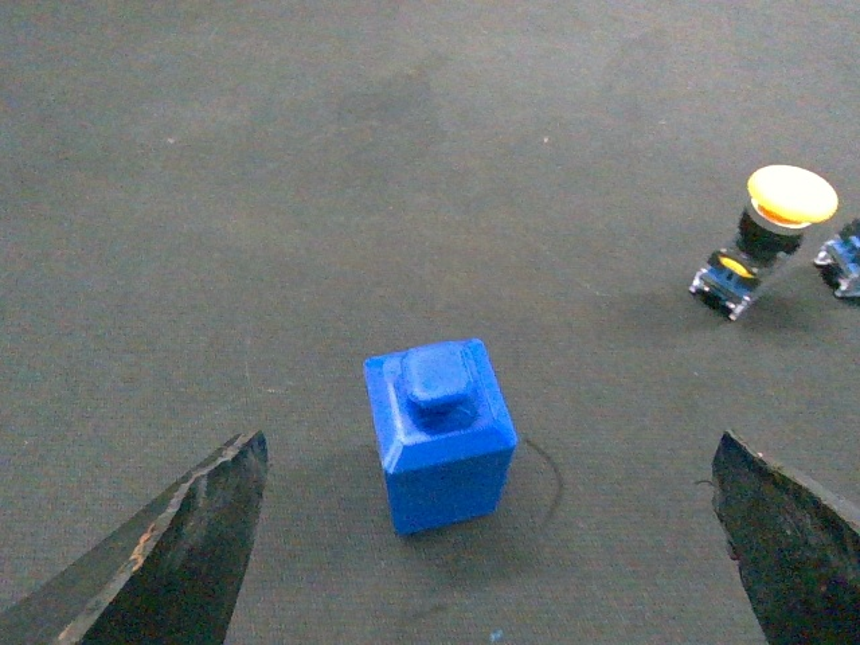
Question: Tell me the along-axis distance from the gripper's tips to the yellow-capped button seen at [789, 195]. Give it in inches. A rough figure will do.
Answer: 7 in or so.

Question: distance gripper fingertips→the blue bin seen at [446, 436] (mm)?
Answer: I'd put it at 77 mm.

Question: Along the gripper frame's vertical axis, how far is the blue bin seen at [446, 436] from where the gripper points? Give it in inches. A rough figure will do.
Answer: It's 2 in down.

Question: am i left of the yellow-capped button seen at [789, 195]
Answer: yes

